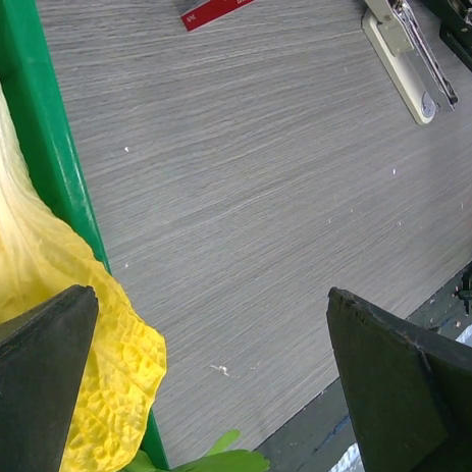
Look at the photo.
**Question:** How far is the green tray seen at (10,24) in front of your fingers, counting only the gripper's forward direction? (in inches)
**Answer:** The green tray seen at (10,24) is 3.0in ahead.

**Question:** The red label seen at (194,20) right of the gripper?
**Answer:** No.

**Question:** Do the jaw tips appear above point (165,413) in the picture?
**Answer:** Yes.

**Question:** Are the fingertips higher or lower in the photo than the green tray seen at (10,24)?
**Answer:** The fingertips are lower in the photo.

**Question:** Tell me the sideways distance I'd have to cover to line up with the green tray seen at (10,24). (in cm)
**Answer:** About 7.4cm left, I think.

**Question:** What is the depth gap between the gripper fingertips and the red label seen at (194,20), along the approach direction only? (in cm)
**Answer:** Around 18.4cm forward.

